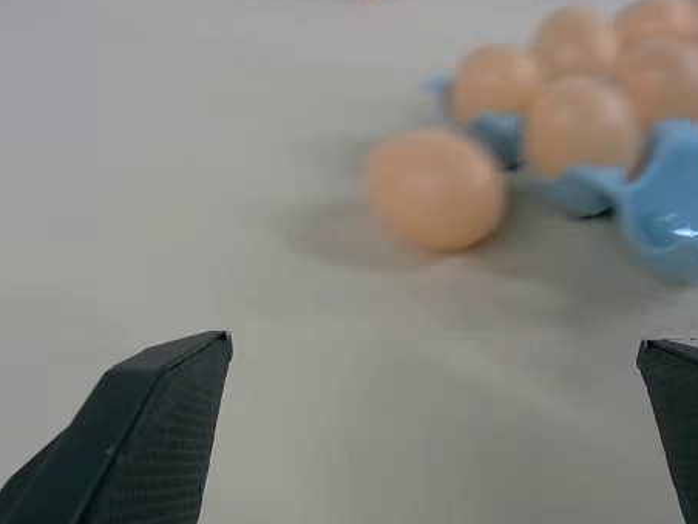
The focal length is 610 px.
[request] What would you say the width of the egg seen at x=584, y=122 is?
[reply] 39 mm
